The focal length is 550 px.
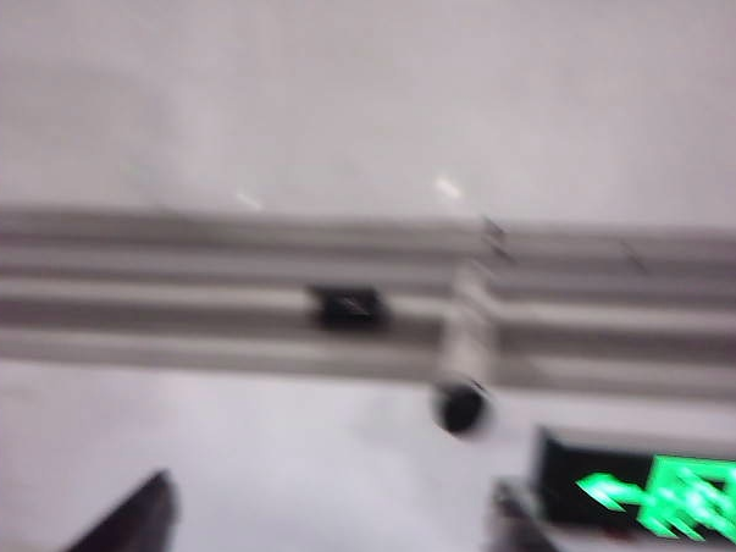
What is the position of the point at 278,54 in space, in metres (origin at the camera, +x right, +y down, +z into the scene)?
(-0.039, -0.097, 0.243)

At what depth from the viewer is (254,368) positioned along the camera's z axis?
23.4 cm

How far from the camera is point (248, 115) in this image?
10.10 inches

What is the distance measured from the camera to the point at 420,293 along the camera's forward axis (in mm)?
268

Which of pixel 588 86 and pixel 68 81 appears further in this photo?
pixel 68 81

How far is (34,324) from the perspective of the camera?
258 mm

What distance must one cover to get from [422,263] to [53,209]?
194 mm

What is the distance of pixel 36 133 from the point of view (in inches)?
10.91

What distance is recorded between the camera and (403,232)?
10.51 inches

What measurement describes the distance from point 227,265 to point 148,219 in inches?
1.86

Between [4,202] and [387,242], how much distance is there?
20.4cm

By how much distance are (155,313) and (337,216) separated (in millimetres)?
98

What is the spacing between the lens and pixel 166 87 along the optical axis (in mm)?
257

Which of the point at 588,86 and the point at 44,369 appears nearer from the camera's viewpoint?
the point at 588,86

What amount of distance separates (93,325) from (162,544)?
0.608 ft

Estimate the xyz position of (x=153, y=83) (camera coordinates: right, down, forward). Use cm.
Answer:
(-9.8, -8.8, 25.7)

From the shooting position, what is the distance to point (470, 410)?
6.35 inches

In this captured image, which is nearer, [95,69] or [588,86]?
[588,86]

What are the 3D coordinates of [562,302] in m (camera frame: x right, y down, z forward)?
(0.091, 0.012, 0.260)

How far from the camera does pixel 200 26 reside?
0.24 meters

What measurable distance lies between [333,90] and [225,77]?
0.05 meters
